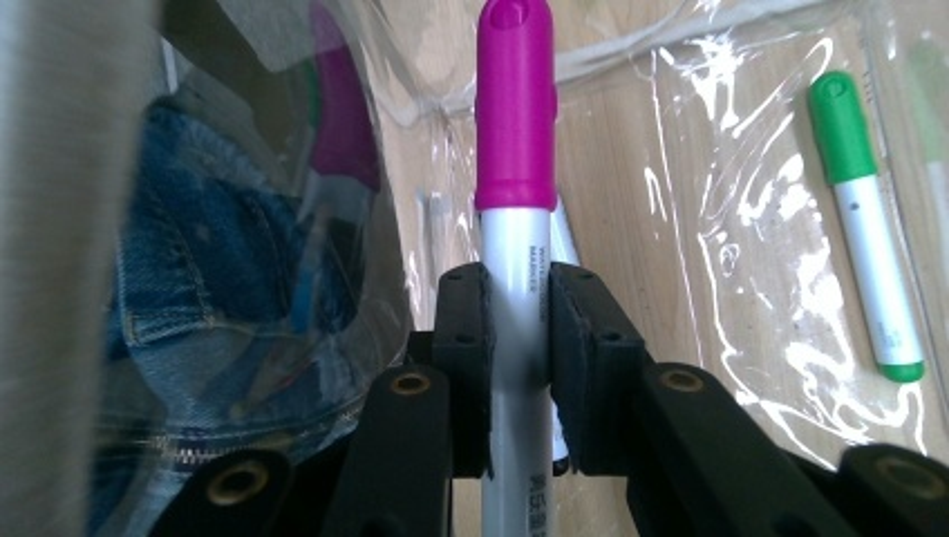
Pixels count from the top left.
How long is the green-capped marker at (869, 224) physically?
0.134 metres.
